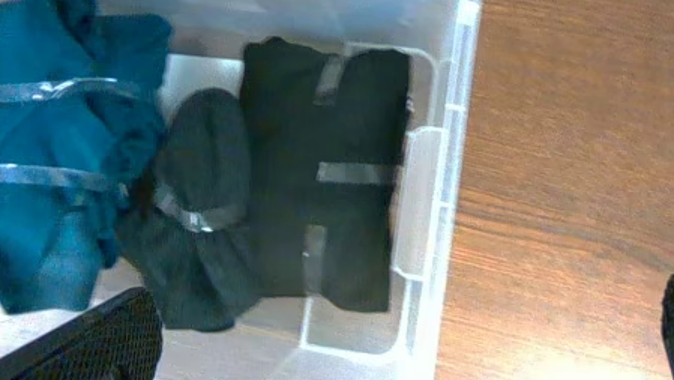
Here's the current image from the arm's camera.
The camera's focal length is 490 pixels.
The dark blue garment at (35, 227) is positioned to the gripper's left.
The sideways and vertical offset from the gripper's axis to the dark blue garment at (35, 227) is 24.0 centimeters left and 12.0 centimeters down.
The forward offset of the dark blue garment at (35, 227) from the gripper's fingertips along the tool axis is 19.7 centimeters.
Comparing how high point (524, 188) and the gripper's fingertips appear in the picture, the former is higher.
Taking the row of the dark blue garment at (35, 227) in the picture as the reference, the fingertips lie below it.
